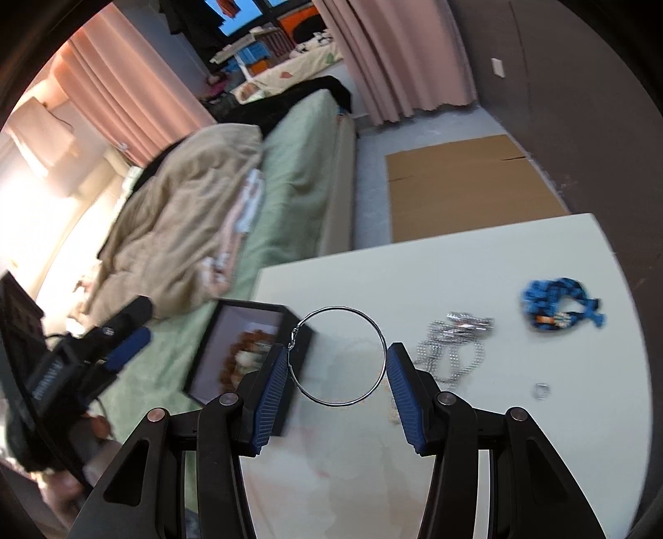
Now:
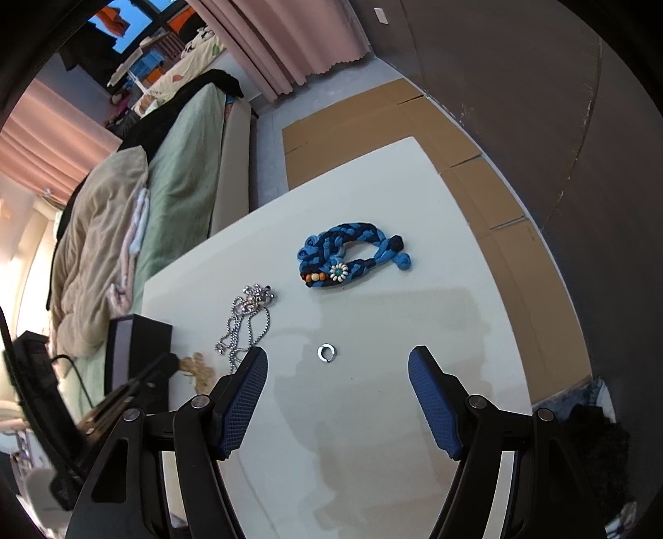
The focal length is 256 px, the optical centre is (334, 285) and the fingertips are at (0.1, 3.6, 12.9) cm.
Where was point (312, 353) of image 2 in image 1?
[527, 390]
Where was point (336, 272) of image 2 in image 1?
[559, 319]
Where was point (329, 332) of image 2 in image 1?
[545, 372]
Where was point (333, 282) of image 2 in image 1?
[555, 328]
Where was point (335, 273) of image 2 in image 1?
[559, 320]
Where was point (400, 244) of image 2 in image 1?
[597, 305]
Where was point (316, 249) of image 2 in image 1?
[545, 294]
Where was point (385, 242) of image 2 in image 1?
[591, 302]
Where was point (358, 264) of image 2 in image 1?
[575, 316]
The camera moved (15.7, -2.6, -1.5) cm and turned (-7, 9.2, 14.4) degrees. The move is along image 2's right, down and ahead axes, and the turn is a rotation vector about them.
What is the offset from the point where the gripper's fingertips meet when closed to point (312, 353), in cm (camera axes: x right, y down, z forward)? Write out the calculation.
Same point in image 1: (527, 390)
Lens distortion: too large to triangulate
Depth by eye: about 19.2 cm
Right of the camera = (x - centre x) * depth / focal length = (312 - 334) * 19.2 / 256 = -1.6 cm
Down from the camera = (y - centre y) * depth / focal length = (353 - 285) * 19.2 / 256 = 5.1 cm
Offset = (right, down, depth) - fingertips = (-1.6, 5.1, 19.2) - (0.1, 3.6, 12.9) = (-1.7, 1.5, 6.3) cm
Between the fingers? no
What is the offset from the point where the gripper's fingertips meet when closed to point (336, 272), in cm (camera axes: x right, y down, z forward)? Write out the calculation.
Same point in image 1: (559, 319)
Lens distortion: too large to triangulate
Depth by eye: about 18.7 cm
Right of the camera = (x - centre x) * depth / focal length = (336 - 334) * 18.7 / 256 = 0.1 cm
Down from the camera = (y - centre y) * depth / focal length = (272 - 285) * 18.7 / 256 = -0.9 cm
Offset = (right, down, depth) - fingertips = (0.1, -0.9, 18.7) - (0.1, 3.6, 12.9) = (0.0, -4.5, 5.8) cm
Between the fingers? no
